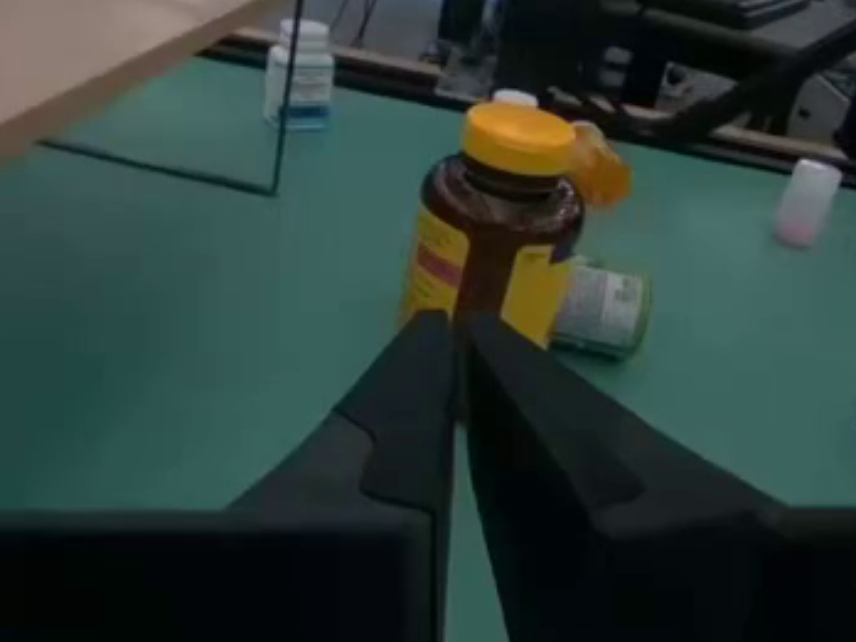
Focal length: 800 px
Were the green bottle @ (598, 308) moved across to the gripper's other side, would it appear right of the gripper in the image?
Answer: no
To nudge the green bottle @ (598, 308) with the gripper, which way should the gripper head, right or left, from the camera's view?
Answer: right
